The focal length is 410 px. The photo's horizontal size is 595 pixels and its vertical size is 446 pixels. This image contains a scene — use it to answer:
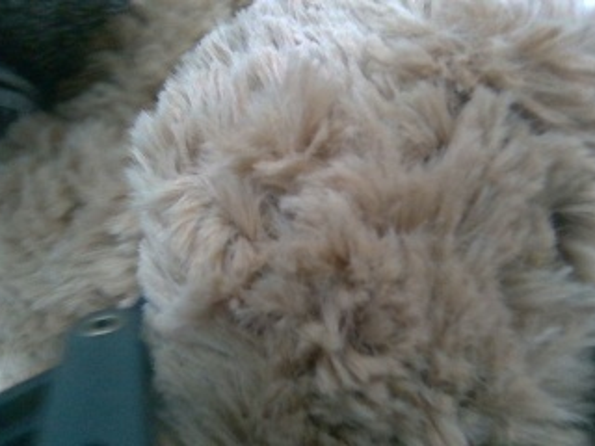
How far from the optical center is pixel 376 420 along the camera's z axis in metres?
0.064

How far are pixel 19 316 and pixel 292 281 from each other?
89mm

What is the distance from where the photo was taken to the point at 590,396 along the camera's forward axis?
0.215ft

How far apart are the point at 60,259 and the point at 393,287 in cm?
9.6

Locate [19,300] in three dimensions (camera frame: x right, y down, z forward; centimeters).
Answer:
(-7.8, 2.2, 11.4)

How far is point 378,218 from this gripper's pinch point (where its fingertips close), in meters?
0.044

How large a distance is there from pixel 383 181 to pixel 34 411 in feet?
0.238

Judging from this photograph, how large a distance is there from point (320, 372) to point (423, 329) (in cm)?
1.8

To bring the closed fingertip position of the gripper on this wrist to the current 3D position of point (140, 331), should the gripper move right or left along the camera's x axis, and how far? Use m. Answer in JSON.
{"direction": "left", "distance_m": 0.040}

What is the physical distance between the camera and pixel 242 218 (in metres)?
0.072

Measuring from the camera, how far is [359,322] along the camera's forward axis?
0.218 ft

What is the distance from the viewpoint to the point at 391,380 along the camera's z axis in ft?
0.211

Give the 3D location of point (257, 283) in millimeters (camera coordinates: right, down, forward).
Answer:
(-7, 10, 70)

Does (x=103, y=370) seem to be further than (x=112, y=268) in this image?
No

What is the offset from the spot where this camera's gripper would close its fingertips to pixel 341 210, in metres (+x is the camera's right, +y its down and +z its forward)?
(-0.003, -0.008, -0.042)

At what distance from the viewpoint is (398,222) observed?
6.9 cm

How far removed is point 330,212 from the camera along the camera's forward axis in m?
0.070

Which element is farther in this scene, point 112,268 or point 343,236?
point 112,268

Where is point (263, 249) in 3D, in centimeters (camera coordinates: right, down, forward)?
(-0.6, 0.5, 7.1)

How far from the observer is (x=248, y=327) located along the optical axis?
0.230ft

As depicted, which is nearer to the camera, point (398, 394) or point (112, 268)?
point (398, 394)

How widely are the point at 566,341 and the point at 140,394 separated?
0.070 metres

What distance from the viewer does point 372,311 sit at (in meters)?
0.066
